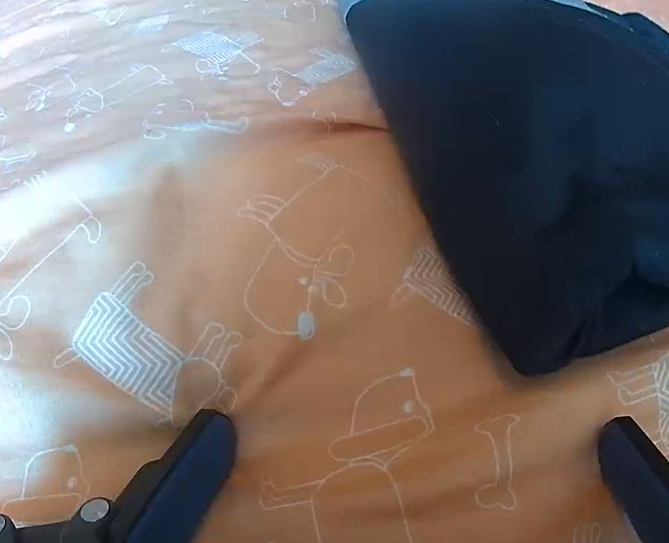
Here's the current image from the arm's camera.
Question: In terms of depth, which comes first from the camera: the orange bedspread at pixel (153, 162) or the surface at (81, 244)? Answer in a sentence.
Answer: Comparing how far the orange bedspread at pixel (153, 162) and the surface at (81, 244) are from the camera, the nearer is the surface at (81, 244).

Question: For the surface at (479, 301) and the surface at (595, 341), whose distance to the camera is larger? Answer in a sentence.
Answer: From the camera's viewpoint, the farther of the surface at (479, 301) and the surface at (595, 341) is the surface at (479, 301).

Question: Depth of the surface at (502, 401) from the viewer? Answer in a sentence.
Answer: In camera coordinates, the surface at (502, 401) has a depth of 10.5 centimeters.

